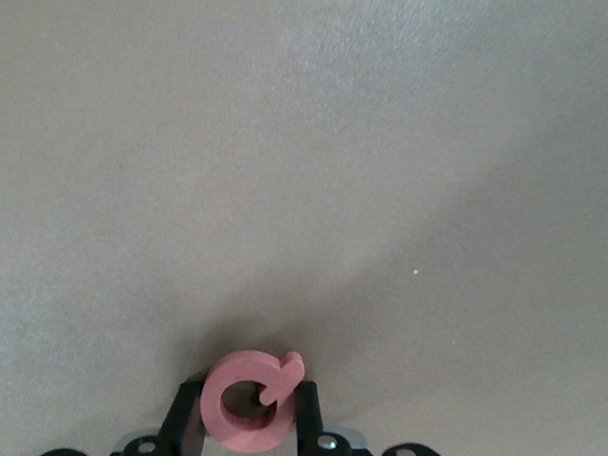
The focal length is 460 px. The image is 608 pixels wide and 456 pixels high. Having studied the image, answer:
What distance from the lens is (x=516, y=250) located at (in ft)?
0.526

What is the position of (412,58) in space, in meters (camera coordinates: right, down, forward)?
(0.036, -0.056, 0.153)

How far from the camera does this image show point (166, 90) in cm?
14.9

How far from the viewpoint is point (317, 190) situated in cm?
15.4

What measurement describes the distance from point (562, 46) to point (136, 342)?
175mm

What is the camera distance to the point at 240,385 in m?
0.157

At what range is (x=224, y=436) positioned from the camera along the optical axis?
0.147 meters

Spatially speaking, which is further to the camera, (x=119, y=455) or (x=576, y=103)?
(x=576, y=103)

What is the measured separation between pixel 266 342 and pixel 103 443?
0.231 feet

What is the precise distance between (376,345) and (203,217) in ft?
0.245

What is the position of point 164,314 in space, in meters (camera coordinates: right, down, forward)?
(-0.048, 0.030, 0.155)

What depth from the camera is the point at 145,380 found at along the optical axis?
15.6 centimetres

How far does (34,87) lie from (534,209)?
0.567ft

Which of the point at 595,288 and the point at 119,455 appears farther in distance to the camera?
the point at 595,288

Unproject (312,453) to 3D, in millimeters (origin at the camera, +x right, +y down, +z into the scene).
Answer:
(2, 56, 111)

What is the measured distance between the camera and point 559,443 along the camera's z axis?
0.550 ft

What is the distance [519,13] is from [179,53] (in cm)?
11.2

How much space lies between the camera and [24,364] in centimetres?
15.3

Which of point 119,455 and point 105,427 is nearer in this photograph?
point 119,455

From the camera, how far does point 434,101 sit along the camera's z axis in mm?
155

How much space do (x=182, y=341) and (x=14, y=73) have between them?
0.105 meters
